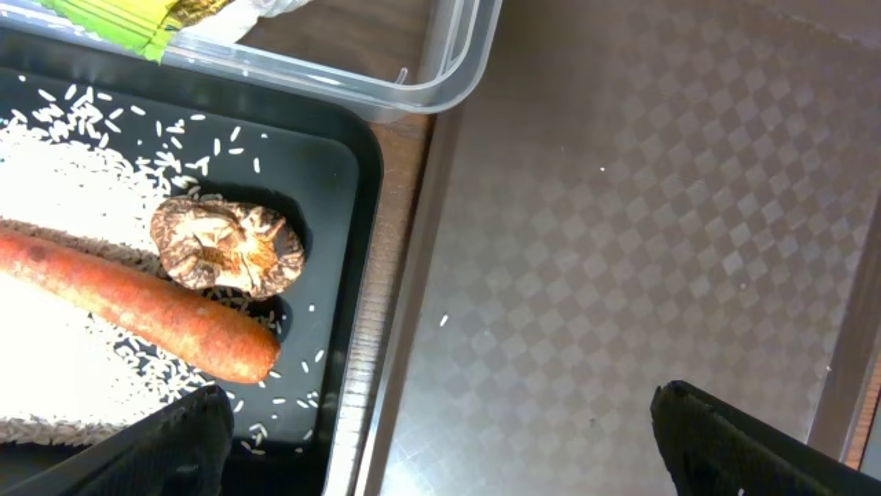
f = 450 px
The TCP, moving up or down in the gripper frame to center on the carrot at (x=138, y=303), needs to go 3.2 centimeters down.
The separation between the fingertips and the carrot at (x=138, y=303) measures 15.9 centimeters.
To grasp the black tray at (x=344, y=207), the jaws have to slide left.
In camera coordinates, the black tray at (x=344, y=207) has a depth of 22.3 centimeters.
